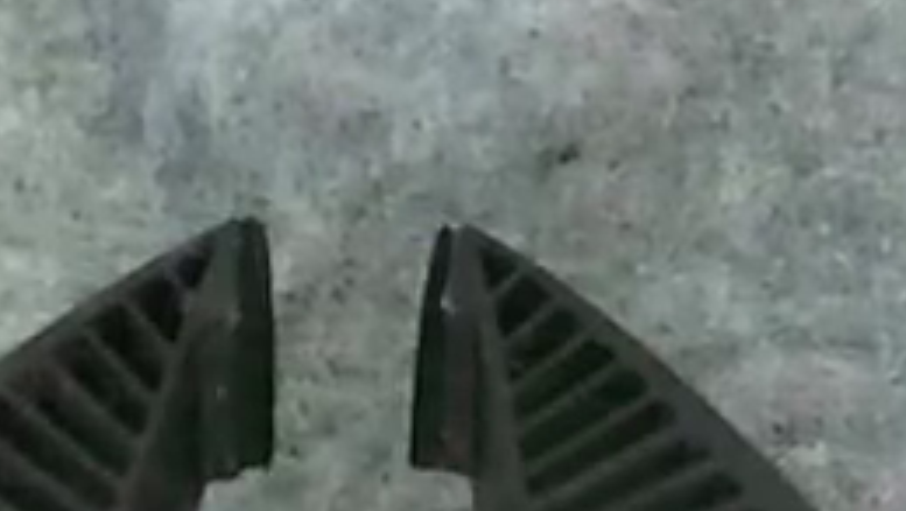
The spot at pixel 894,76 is 0 mm above the table.
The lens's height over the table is 146 mm.
